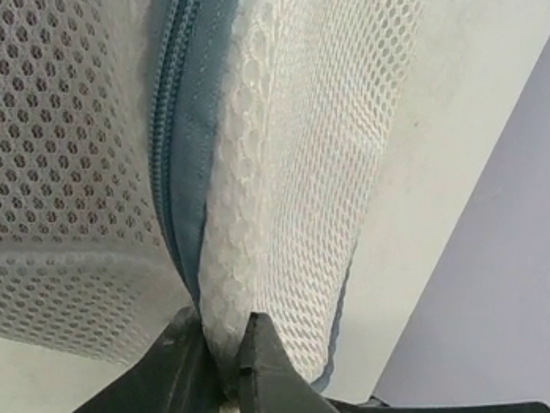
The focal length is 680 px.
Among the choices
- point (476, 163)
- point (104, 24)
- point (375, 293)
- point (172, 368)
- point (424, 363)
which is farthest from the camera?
point (424, 363)

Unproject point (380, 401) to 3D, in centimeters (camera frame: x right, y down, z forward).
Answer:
(12.8, 23.7, 82.2)

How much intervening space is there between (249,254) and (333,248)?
0.097m

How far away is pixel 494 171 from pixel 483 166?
43 millimetres

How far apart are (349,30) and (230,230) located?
8.8 centimetres

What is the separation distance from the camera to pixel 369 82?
207 millimetres

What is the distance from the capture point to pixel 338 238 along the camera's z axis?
0.707 ft

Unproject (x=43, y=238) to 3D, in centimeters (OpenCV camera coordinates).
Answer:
(-5.1, 0.7, 14.8)

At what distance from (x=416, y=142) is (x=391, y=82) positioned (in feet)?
1.271

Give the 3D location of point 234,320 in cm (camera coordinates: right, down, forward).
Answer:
(-0.7, 2.0, 12.1)

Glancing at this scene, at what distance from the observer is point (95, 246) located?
147mm

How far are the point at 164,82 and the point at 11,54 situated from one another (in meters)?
0.042

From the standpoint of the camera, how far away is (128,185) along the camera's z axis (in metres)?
0.139

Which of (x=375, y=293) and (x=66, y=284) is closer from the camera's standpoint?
(x=66, y=284)

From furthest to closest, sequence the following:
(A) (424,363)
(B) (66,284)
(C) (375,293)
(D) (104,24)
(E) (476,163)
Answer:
(A) (424,363) > (E) (476,163) > (C) (375,293) > (B) (66,284) > (D) (104,24)

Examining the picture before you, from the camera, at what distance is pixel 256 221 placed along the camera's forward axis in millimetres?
118

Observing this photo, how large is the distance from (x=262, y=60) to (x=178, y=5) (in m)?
0.017

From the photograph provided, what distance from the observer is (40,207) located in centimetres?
14.6

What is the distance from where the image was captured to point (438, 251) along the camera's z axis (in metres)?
0.768

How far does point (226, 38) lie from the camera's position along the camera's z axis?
0.111 metres

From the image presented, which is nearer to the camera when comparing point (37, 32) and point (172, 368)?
point (172, 368)

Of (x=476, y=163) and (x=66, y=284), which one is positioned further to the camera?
(x=476, y=163)

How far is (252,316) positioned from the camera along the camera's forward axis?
0.133 m
